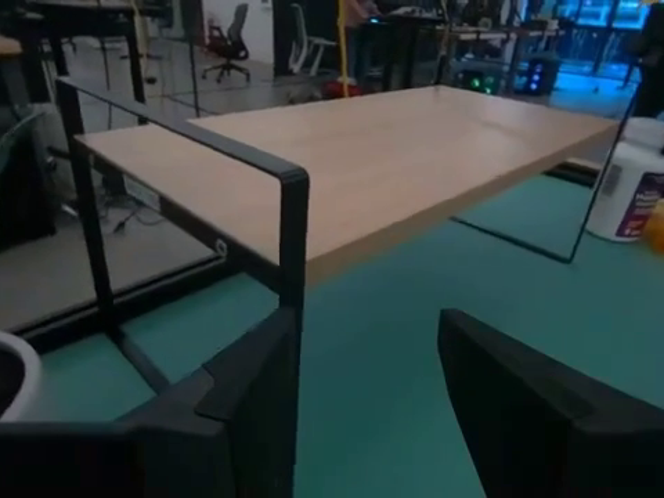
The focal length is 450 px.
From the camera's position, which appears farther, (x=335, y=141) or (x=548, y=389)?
(x=335, y=141)

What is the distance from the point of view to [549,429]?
0.203 feet

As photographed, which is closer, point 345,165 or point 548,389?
point 548,389

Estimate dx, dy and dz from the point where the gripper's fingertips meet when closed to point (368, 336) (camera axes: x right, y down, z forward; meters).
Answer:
(0.019, 0.046, 0.230)

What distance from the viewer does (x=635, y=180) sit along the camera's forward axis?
18.25 inches

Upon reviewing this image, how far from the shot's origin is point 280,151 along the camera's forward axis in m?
0.263

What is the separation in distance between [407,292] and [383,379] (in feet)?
0.344

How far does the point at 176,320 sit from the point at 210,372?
0.294 m

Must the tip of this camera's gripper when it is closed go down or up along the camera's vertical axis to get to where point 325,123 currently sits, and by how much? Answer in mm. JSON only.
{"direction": "up", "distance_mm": 110}

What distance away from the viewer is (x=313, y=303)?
0.371m

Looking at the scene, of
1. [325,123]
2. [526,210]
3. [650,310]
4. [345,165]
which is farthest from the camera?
[526,210]

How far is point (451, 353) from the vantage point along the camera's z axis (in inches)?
3.78

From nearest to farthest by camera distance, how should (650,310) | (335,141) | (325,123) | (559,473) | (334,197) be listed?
(559,473)
(334,197)
(335,141)
(325,123)
(650,310)

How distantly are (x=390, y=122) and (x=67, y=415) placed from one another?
0.946 ft

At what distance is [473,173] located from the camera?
239 mm

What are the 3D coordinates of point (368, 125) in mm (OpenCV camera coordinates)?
(26, -88, 321)

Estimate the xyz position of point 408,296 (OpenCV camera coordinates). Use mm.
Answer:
(66, 41, 386)

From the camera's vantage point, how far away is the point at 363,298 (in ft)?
1.251

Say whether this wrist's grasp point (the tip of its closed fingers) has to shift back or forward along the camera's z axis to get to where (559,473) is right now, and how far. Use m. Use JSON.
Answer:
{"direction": "back", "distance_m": 0.049}

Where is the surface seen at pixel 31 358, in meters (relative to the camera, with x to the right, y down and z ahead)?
(-0.134, 0.049, 0.196)

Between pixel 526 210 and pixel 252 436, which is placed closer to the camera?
pixel 252 436

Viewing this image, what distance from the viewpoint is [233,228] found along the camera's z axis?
0.161m

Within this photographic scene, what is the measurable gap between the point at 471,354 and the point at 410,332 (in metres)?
0.264

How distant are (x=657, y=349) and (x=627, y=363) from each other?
0.115 feet

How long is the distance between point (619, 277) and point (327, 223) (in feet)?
1.201

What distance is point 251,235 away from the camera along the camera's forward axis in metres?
0.156

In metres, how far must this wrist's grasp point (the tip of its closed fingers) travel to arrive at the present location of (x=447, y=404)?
0.205
